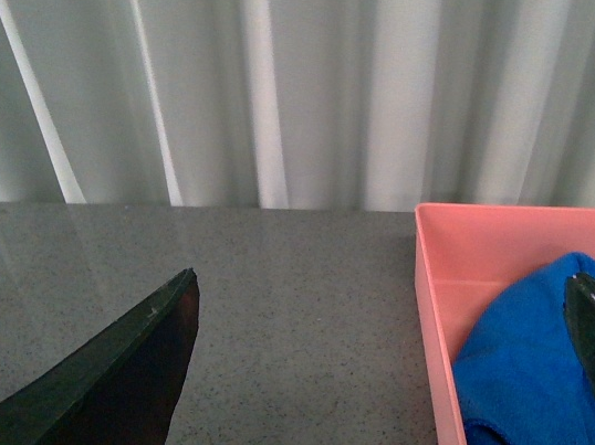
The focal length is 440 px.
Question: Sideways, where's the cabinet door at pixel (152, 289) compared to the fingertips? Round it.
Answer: not visible

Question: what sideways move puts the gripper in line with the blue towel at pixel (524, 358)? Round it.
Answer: 6 in to the right

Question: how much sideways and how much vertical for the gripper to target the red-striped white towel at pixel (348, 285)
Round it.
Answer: no red-striped white towel in this image

